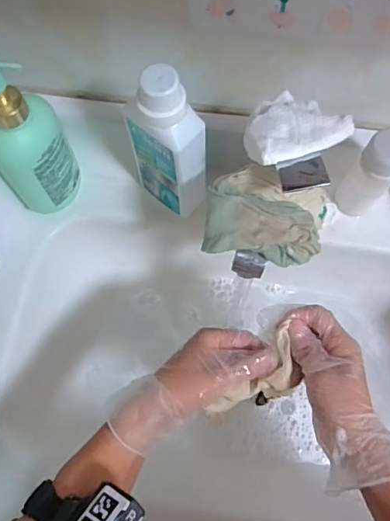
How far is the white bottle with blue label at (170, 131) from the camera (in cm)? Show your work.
Opposite edges: (150, 65), (187, 216)
True size ≈ 15.4 cm
Size in pixels = √((187 − 150)² + (216 − 65)²) = 155 px
Focal length ≈ 470 px
Distance from the camera = focal length × true size / size in pixels = 470 × 15.4 / 155 = 46.7 cm
